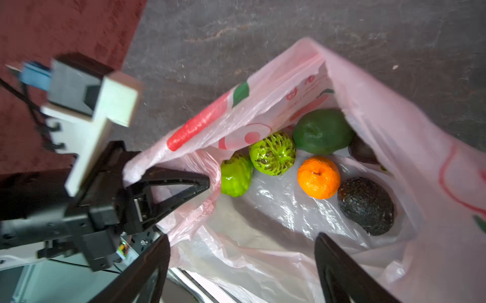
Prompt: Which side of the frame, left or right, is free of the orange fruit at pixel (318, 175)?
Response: left

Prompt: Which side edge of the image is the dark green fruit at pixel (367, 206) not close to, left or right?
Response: left

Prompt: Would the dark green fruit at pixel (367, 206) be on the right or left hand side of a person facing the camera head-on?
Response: left

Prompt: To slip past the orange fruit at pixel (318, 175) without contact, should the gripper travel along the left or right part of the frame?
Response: left

